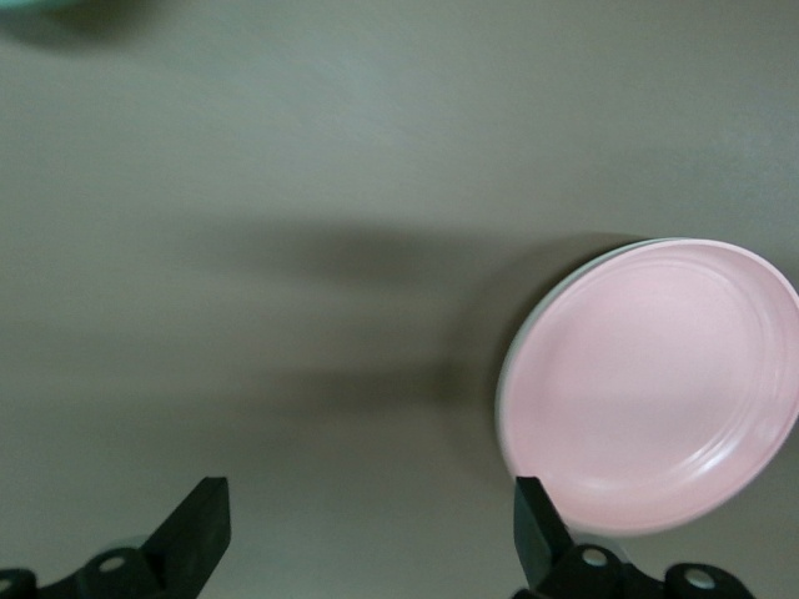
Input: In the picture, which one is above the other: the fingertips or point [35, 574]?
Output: the fingertips
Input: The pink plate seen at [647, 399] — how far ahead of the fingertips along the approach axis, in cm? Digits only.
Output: 15.3
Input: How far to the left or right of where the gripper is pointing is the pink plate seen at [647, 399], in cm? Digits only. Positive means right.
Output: 17.1
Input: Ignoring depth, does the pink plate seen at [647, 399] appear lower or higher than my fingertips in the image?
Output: higher
